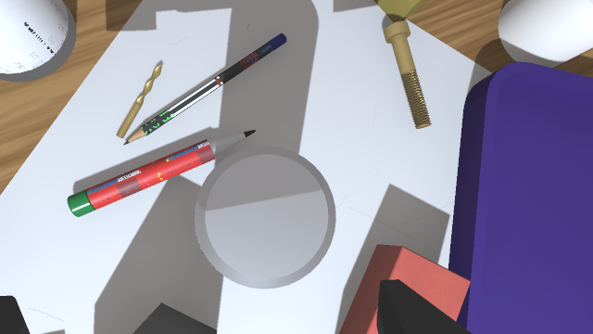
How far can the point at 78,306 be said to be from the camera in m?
0.259

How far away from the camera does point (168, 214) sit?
0.907 ft

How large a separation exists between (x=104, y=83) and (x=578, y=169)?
0.357 meters

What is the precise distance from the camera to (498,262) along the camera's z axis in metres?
0.306

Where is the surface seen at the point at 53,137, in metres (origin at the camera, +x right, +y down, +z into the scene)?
(-0.157, -0.019, 0.272)

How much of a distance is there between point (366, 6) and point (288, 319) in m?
0.235

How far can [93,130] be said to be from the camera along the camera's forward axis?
277 millimetres

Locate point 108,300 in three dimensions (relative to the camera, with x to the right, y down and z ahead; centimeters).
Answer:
(-11.7, 8.3, 26.3)

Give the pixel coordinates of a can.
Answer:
(265, 217)

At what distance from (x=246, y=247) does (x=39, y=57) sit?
19.9 centimetres

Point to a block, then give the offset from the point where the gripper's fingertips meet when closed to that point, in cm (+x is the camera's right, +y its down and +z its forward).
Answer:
(411, 274), offset (9.4, 2.4, 13.3)

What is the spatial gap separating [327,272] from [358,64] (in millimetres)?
153

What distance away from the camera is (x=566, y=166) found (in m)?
0.328

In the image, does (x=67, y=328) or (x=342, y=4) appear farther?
(x=342, y=4)

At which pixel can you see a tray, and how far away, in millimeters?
(525, 203), 317 millimeters

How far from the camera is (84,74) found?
28.2 cm

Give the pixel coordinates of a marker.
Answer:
[151,173]

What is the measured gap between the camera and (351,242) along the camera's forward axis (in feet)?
0.963

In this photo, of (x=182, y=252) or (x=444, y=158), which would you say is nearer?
(x=182, y=252)

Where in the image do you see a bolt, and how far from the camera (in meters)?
(408,70), 0.305 meters

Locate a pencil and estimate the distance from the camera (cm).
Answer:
(208, 88), 28.6 cm

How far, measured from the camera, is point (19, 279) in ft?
0.841
